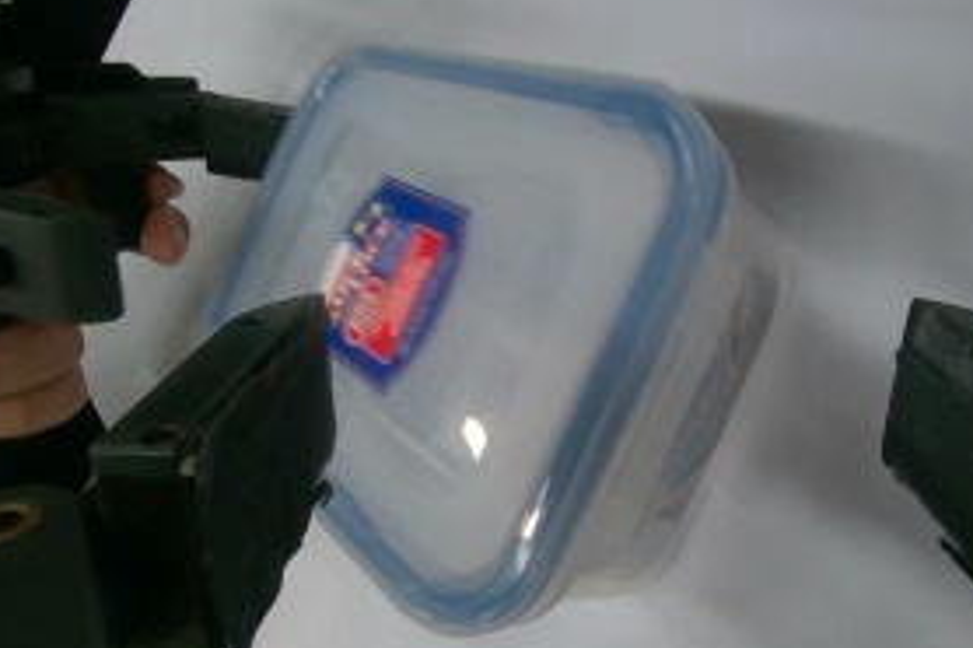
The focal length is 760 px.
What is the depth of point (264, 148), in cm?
23.5
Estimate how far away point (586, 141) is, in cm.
12.2
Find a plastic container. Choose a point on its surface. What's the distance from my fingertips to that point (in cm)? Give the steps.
Where the fingertips would meet: pixel (594, 352), depth ≈ 11.2 cm
Plastic container: pixel (502, 208), depth ≈ 12.9 cm
Ahead = object depth - fingertip depth = 12.9 - 11.2 = 1.7 cm
Right of the fingertips ≈ -1.4 cm
Down from the fingertips ≈ -2.3 cm
Distance = √(ahead² + right² + down²) = √(1.7² + (-1.4)² + (-2.3)²) = 3.2 cm
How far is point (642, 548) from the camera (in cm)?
15.0
